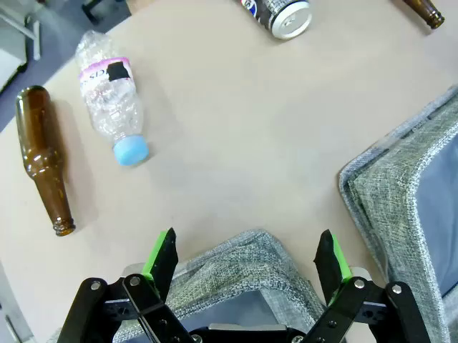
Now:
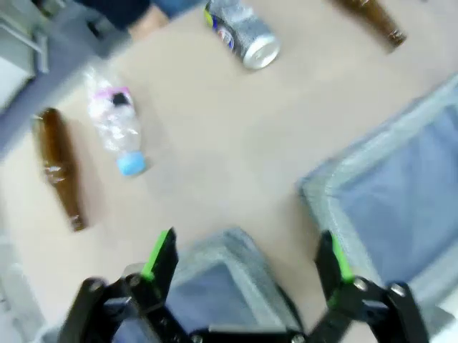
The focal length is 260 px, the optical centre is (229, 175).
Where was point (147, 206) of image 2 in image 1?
[149, 204]
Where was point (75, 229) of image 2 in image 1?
[61, 232]
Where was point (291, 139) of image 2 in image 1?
[329, 123]
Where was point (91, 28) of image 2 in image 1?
[86, 13]
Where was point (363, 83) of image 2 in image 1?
[404, 65]
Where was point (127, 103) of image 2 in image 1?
[125, 75]
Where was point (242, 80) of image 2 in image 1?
[268, 51]
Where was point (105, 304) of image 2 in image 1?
on the gripper
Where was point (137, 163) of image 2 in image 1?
[137, 150]
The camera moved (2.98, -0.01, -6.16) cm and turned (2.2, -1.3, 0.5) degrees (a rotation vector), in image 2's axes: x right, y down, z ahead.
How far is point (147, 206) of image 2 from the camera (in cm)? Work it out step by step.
In image 1: (149, 204)
Lens distortion: small
With the camera's turn undone = (149, 204) rotated by (-2.2, 1.3, -0.5) degrees = (155, 215)
Shift in y = 215 - 206 = 9 px, too small to triangulate
Depth ≈ 32.4 cm
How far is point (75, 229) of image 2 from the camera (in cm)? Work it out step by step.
In image 1: (61, 232)
Lens distortion: too large to triangulate
Depth ≈ 30.9 cm
